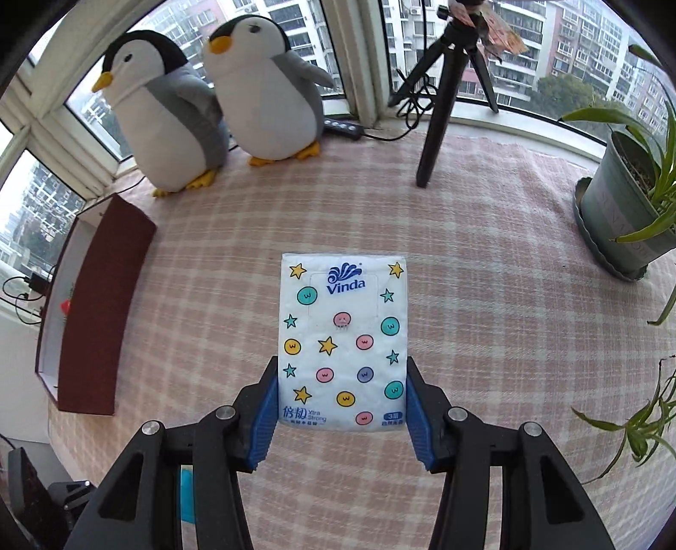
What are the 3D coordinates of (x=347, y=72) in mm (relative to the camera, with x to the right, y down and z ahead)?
(11, -260, 264)

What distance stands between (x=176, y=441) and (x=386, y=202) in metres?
0.272

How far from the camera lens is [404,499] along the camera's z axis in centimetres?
15.7

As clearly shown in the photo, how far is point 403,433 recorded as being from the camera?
0.184 m

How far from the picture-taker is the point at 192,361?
0.247 meters

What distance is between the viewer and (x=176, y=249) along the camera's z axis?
0.318 metres

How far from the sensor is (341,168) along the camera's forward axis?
12.15 inches

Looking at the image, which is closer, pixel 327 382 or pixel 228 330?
pixel 327 382

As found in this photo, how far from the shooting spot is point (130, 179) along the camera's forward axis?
1.528ft

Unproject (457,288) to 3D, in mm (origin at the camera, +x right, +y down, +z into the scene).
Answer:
(109, 11, 223)

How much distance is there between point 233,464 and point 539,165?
0.418 metres

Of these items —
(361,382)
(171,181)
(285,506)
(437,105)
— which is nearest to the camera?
(361,382)

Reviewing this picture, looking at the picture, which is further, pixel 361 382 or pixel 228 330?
pixel 228 330

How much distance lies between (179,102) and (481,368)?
465 mm

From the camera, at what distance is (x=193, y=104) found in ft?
0.883

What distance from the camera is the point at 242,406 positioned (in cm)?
7.8

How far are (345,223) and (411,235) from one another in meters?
0.070
